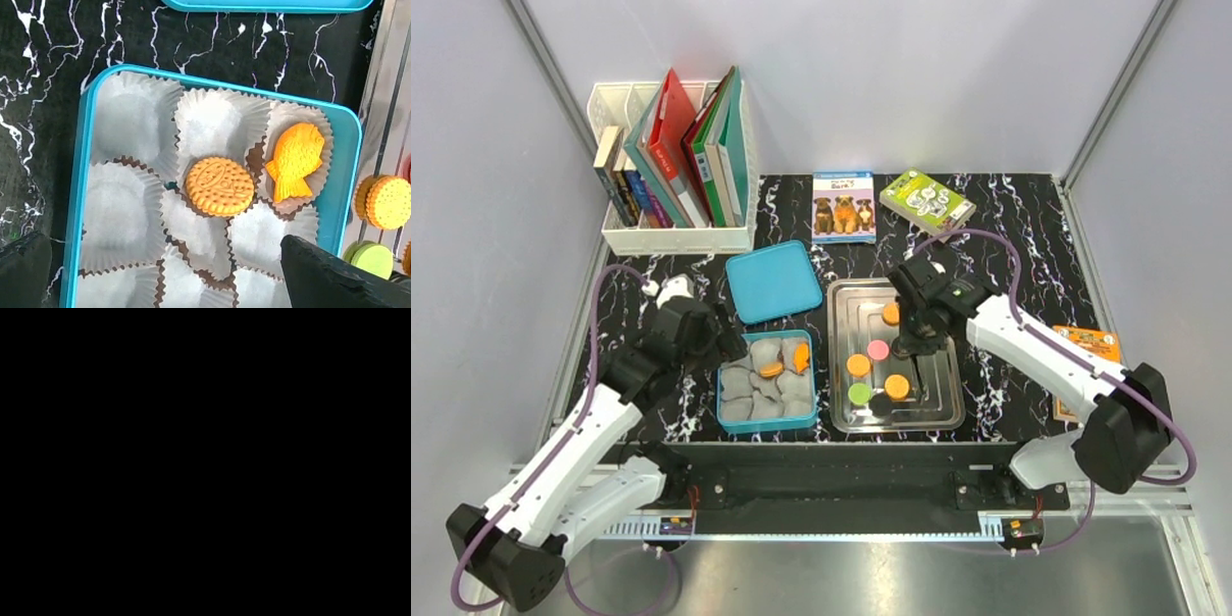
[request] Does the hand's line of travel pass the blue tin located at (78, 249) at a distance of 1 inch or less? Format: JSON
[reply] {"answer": false}
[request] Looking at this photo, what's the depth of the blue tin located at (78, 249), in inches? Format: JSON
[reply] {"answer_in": 9}
